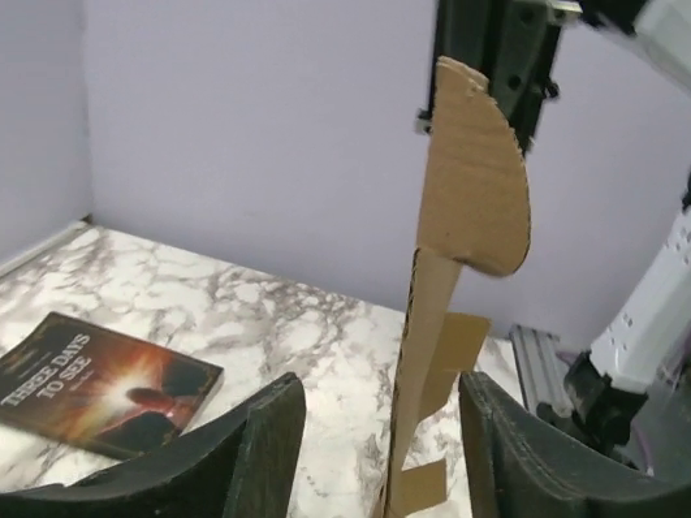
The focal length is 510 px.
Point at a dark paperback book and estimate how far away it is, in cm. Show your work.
Location: (90, 387)
Edge pixels: (0, 359), (192, 418)
Apparent span = sqrt((192 - 0)^2 + (418 - 359)^2) = 201 px
True span: about 20.6 cm
Depth = focal length * true span / apparent span = 510 * 20.6 / 201 = 52.3 cm
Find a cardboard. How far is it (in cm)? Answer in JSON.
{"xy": [474, 218], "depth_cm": 11.6}
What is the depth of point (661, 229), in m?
0.794
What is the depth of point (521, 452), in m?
0.086
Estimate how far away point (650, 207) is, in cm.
77.8
